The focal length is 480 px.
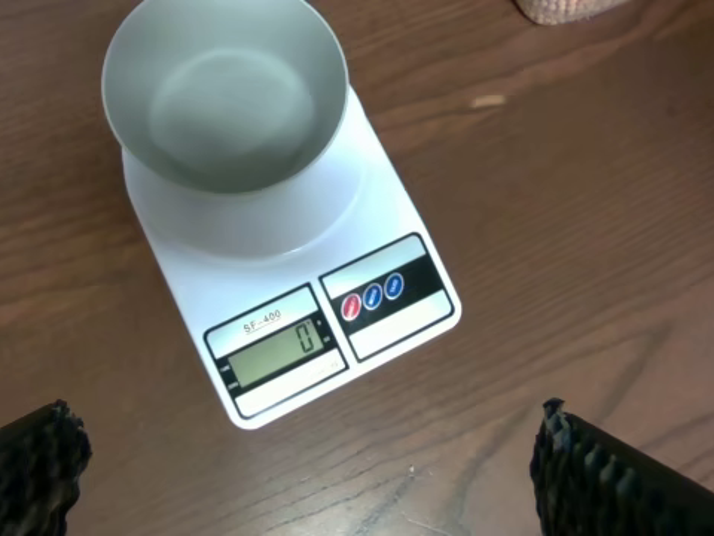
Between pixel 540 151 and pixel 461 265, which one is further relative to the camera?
pixel 540 151

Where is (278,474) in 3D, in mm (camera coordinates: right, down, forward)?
(-46, 120, 278)

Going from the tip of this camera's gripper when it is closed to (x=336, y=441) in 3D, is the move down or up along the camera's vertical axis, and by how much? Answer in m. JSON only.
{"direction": "down", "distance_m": 0.069}

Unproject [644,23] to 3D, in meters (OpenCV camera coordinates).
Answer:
(0.218, -0.187, 0.387)

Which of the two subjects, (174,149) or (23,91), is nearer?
(174,149)

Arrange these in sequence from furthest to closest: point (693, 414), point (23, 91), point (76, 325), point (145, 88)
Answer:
point (693, 414)
point (23, 91)
point (76, 325)
point (145, 88)

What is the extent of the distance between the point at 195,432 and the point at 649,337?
297 millimetres

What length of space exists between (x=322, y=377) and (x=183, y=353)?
0.084m

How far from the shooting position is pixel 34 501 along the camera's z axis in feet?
0.257

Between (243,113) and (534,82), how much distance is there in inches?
8.50

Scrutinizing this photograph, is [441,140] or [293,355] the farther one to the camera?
[441,140]

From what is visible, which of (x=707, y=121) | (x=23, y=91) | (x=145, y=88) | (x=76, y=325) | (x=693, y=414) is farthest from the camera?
(x=707, y=121)

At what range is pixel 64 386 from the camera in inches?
10.49

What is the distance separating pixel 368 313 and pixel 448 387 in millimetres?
71

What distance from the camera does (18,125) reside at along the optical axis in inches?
11.44

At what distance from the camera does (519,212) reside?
337 mm

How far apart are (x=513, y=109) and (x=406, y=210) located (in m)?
0.124

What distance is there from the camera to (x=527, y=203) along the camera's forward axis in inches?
13.37

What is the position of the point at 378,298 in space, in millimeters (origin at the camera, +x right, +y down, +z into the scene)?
(12, 18, 289)

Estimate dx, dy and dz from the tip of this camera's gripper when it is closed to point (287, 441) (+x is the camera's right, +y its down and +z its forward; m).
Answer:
(-0.032, 0.069, 0.188)

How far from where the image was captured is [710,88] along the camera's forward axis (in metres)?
0.384

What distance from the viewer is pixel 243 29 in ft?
0.864

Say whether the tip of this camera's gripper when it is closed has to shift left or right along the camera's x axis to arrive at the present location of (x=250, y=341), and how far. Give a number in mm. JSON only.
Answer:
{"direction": "left", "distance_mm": 51}

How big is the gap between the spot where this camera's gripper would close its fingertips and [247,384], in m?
0.184

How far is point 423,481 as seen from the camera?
0.959 feet

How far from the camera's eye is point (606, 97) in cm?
36.7

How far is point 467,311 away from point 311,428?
122mm
